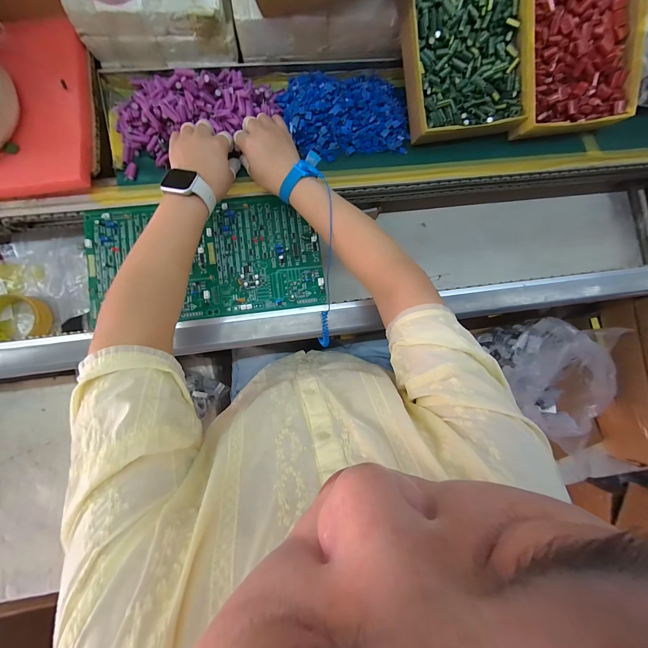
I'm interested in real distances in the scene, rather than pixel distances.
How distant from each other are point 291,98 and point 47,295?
0.537 metres

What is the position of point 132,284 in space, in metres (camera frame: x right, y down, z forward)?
(-0.208, -0.042, 0.296)

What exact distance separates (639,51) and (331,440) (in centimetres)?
73.3

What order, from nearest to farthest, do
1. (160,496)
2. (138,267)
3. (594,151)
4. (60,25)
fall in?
(160,496) → (138,267) → (60,25) → (594,151)

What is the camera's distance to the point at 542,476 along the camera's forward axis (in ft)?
0.716

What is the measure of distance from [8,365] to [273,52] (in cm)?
63.1

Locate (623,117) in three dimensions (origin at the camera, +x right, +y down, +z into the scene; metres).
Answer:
(0.480, -0.332, 0.438)

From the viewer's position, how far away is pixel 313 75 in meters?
0.446

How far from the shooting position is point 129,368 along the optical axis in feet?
0.871

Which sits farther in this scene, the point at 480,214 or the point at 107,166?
the point at 480,214

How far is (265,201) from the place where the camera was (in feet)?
1.469

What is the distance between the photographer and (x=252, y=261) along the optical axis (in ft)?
1.437

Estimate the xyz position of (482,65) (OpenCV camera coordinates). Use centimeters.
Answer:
(24.7, -40.2, 42.5)

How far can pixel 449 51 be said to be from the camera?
0.412 meters

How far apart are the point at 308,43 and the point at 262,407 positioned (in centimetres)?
57.5

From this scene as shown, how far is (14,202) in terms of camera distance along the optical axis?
15.97 inches

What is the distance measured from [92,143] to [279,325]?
15.35 inches

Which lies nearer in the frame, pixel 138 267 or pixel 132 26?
pixel 138 267

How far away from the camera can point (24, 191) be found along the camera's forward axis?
40.3 centimetres

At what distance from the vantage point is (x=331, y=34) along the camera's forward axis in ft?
1.453

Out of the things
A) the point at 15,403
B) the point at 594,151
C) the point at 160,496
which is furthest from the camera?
the point at 15,403

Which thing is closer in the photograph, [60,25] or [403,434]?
[403,434]

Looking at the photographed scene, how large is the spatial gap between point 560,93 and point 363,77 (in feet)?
1.059
